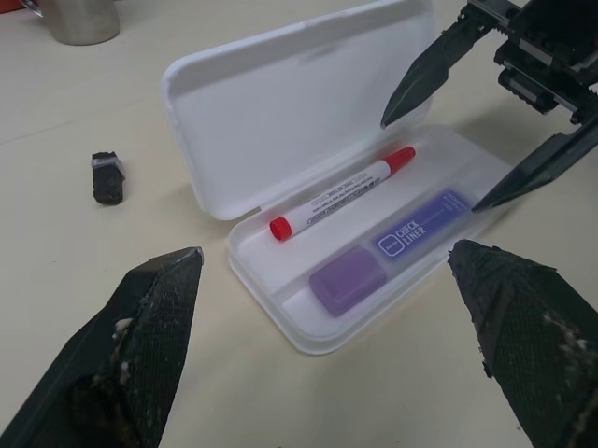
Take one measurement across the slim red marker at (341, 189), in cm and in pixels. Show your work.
True span ~ 1.5 cm
Edge pixels: (338, 182), (349, 202)
Span in the image = sqrt((349 - 338)**2 + (202 - 182)**2) = 23 px
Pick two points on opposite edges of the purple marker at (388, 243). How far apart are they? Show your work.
True span ~ 2.5 cm
Edge pixels: (379, 230), (405, 266)
Span in the image = sqrt((405 - 379)**2 + (266 - 230)**2) = 44 px
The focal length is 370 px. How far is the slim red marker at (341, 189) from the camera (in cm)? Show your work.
Distance from the camera = focal length * true span / span in the image = 370 * 1.5 / 23 = 24.1 cm
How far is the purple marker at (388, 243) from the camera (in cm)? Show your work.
Distance from the camera = focal length * true span / span in the image = 370 * 2.5 / 44 = 21.0 cm
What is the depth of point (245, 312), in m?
0.194
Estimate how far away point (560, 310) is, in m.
0.064
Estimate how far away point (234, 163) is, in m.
0.201
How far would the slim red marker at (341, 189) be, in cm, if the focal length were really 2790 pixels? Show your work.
Distance from the camera = focal length * true span / span in the image = 2790 * 1.5 / 23 = 182.0 cm
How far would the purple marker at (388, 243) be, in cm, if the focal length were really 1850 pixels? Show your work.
Distance from the camera = focal length * true span / span in the image = 1850 * 2.5 / 44 = 105.1 cm
